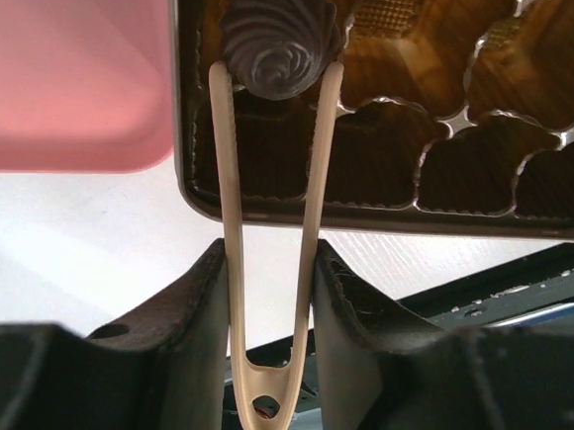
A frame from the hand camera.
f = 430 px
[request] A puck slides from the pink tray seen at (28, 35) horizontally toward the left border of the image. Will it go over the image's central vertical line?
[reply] no
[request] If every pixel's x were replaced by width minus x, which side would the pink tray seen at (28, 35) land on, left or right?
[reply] right
